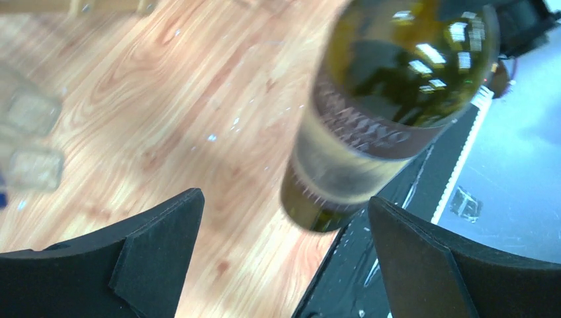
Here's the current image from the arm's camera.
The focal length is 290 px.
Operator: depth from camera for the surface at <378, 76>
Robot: 10.9 cm.
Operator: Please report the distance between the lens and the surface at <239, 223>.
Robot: 38.8 cm.
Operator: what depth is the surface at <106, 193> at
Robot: 35.5 cm.
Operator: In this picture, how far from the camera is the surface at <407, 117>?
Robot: 11.6 cm.
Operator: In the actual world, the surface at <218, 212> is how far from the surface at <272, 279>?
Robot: 11.7 cm.
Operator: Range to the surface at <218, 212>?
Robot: 38.4 cm.
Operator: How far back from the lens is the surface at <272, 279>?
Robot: 38.8 cm.
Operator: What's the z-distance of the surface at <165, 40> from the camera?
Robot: 39.9 cm.
